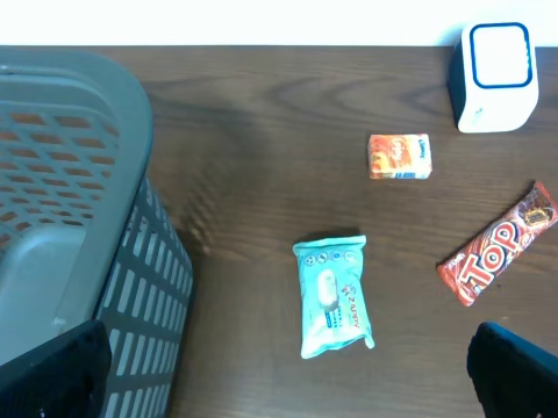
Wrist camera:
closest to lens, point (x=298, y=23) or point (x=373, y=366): point (x=373, y=366)
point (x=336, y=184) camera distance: 49.3cm
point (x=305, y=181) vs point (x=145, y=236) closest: point (x=145, y=236)
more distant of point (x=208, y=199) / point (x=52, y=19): point (x=52, y=19)
